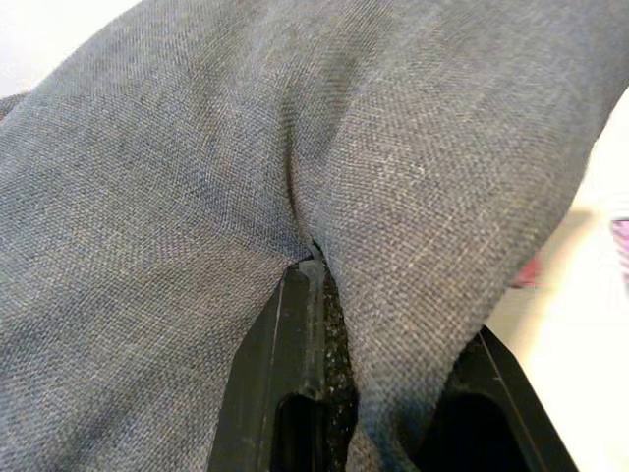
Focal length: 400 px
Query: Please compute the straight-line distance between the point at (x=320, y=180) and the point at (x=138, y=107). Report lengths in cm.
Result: around 5.1cm
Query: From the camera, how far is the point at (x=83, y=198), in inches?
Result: around 3.8in
